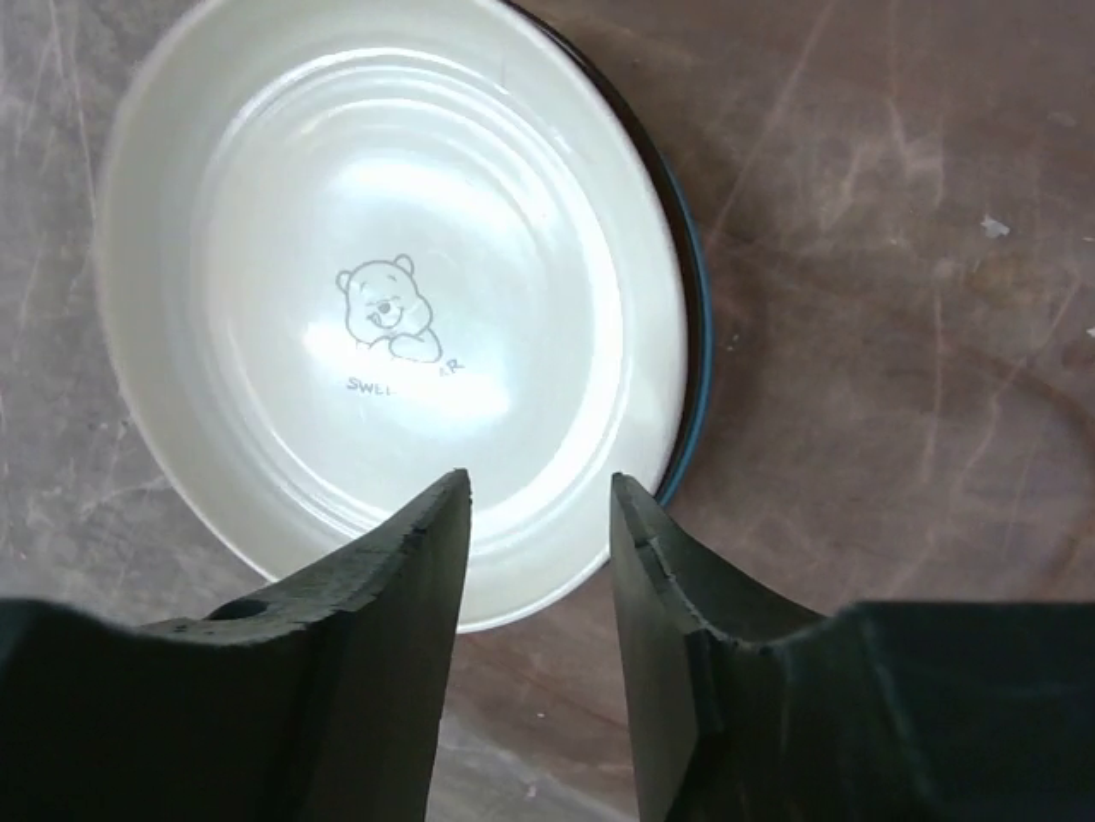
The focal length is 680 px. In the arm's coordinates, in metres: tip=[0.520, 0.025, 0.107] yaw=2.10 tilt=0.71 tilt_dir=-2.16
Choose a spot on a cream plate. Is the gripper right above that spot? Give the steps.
Cream plate: at (389, 264)
Spot straight below the gripper: (597, 437)
Offset right in the picture ≈ -0.070 m
Offset up in the picture ≈ 0.045 m
Picture right, in the arm's axes = (cos(yaw), sin(yaw)) = (cos(2.10), sin(2.10)) = (-0.505, 0.863)
Picture up, in the arm's axes = (-sin(yaw), cos(yaw)) = (-0.863, -0.505)
Move = offset right * picture right + offset up * picture up = -0.070 * (-0.505, 0.863) + 0.045 * (-0.863, -0.505) = (-0.003, -0.083) m
Goal = tip + move = (0.520, 0.025) + (-0.003, -0.083) = (0.517, -0.058) m
Distance to move = sqrt((-0.003)^2 + (-0.083)^2) = 0.083 m
Lined up (within 0.02 m)? 0.083 >= 0.02, so no
